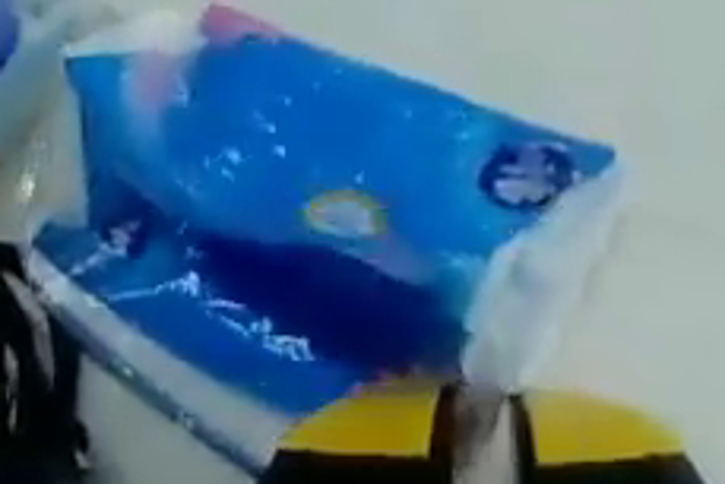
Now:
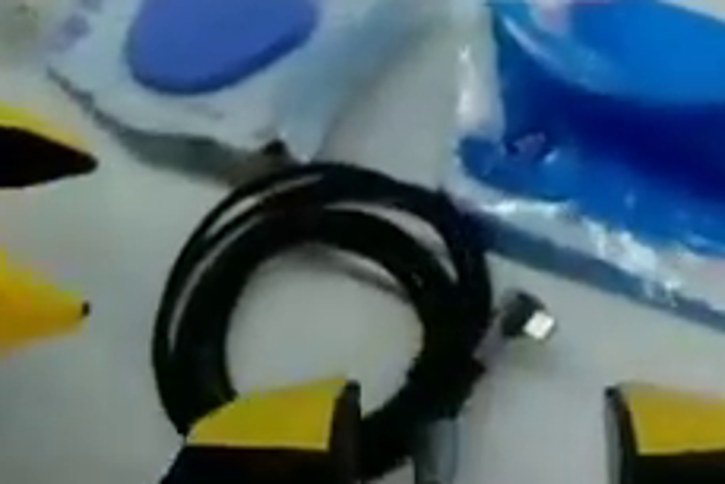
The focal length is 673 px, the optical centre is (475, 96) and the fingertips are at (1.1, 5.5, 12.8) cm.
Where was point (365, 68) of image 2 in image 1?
[25, 112]
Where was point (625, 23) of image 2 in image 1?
[237, 84]
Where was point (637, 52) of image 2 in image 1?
[231, 132]
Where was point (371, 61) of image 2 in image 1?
[31, 104]
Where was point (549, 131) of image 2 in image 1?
[146, 218]
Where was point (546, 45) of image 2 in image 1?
[114, 125]
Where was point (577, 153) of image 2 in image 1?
[169, 249]
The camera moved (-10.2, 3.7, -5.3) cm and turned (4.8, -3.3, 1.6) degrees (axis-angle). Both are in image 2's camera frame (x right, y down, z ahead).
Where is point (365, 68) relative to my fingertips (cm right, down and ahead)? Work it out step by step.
Same point in image 1: (25, 112)
Lens distortion: too large to triangulate
Depth by eye ≈ 25.9 cm
Right of the camera = (x - centre x) × depth / focal length = (365 - 475) × 25.9 / 673 = -4.2 cm
Down from the camera = (y - centre y) × depth / focal length = (68 - 96) × 25.9 / 673 = -1.1 cm
From the fingertips = (right, down, depth) - fingertips = (-4.2, -1.1, 25.9) - (1.1, 5.5, 12.8) = (-5.3, -6.6, 13.1) cm
Between the fingers? no
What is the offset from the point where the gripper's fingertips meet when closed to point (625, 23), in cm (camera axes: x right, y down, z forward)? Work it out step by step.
Same point in image 1: (237, 84)
Lens distortion: small
With the camera's turn undone = (237, 84) rotated by (-4.8, 3.3, -1.6) degrees = (280, 146)
Parallax in x = 280 - 625 = -345 px
Pixels from centre = 280 - 475 = -195 px
Depth = (focal length × move right - pixels from centre × move ahead) / parallax = (673 × (-10.2) - (-195) × (-5.3)) / (-345) = (-6864.6 - 1033.5) / (-345) = -7898.1 / (-345) = 22.9 cm
Right of the camera = (x - centre x) × depth / focal length = (625 - 475) × 22.9 / 673 = 5.1 cm
Down from the camera = (y - centre y) × depth / focal length = (23 - 96) × 22.9 / 673 = -2.5 cm
From the fingertips = (right, down, depth) - fingertips = (5.1, -2.5, 22.9) - (1.1, 5.5, 12.8) = (4.0, -8.0, 10.1) cm
Between the fingers? no
